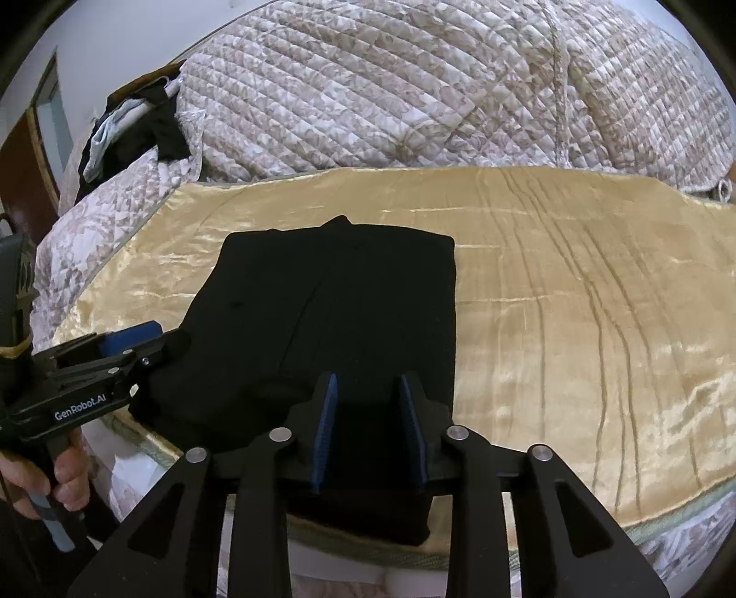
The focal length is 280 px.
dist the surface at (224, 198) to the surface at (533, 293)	20.5 inches
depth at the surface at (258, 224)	14.6 inches
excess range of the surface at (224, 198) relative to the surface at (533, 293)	11.4 inches
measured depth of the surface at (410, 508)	3.5 inches
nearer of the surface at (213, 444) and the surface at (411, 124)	the surface at (213, 444)
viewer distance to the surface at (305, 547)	3.6 inches
